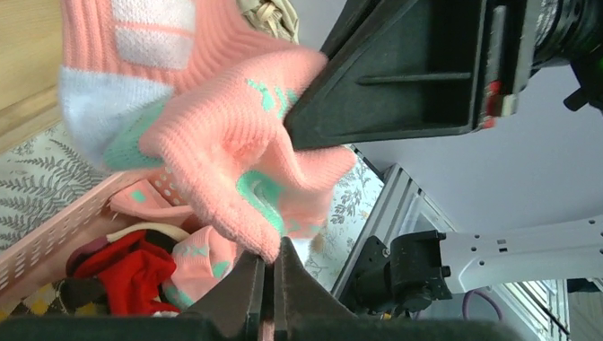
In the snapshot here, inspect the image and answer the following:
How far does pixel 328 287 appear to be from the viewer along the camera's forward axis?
54.7cm

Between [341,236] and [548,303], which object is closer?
[341,236]

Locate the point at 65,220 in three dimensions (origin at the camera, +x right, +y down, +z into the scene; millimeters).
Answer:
(-200, 42, 310)

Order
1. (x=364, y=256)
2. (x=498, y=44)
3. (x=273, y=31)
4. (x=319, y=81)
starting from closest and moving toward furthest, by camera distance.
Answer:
(x=319, y=81)
(x=498, y=44)
(x=364, y=256)
(x=273, y=31)

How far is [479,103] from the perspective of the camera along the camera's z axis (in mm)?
163

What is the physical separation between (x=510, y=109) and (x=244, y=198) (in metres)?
0.121

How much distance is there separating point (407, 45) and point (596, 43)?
0.462 feet

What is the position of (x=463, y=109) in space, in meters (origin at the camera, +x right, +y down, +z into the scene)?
(0.067, -0.025, 0.165)

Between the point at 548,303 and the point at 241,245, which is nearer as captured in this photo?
the point at 241,245

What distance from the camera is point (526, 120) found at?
0.675 m

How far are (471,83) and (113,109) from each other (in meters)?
0.136

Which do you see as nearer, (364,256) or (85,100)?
(85,100)

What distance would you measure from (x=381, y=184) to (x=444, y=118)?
589 mm

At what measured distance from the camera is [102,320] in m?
0.032

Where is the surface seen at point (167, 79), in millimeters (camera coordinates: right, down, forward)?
(-45, -30, 128)

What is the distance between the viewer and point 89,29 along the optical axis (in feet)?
0.362

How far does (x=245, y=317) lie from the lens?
0.070 meters

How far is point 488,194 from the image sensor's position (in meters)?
0.772

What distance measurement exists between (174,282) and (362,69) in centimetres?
29.4

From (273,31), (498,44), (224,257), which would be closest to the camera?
(498,44)

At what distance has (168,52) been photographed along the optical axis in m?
0.124

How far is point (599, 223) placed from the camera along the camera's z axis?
1.337ft

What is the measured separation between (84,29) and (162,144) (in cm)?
4.1
